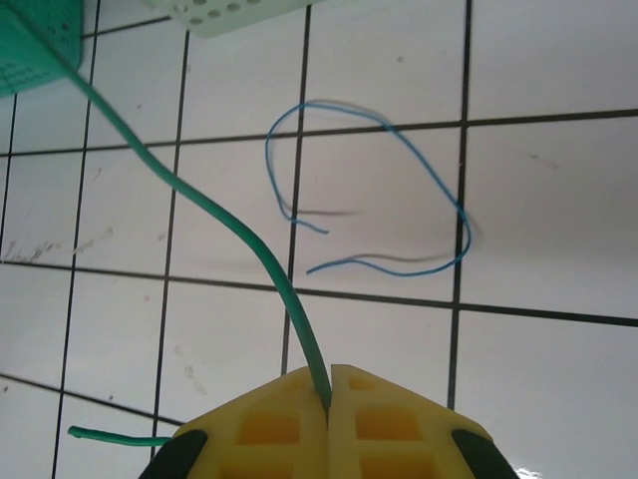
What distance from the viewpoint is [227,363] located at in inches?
10.29

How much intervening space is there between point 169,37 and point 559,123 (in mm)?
276

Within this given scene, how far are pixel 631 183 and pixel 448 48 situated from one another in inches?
4.61

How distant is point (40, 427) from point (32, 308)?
99 millimetres

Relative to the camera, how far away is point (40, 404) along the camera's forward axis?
326 millimetres

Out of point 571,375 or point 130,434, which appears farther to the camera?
point 130,434

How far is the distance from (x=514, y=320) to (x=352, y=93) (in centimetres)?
15.9

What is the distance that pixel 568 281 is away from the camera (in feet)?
0.631

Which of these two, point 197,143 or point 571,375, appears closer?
point 571,375

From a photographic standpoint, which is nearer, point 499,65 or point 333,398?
point 333,398

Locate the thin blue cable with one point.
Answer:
(469, 238)

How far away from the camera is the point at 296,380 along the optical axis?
0.271ft

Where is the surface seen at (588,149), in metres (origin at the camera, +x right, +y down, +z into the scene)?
(0.134, -0.047, 0.193)

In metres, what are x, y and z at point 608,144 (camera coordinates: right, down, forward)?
(0.141, -0.049, 0.190)

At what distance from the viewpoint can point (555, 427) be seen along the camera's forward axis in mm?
190

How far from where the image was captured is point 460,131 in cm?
21.6

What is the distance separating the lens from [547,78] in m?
0.202

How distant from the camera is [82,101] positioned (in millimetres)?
332
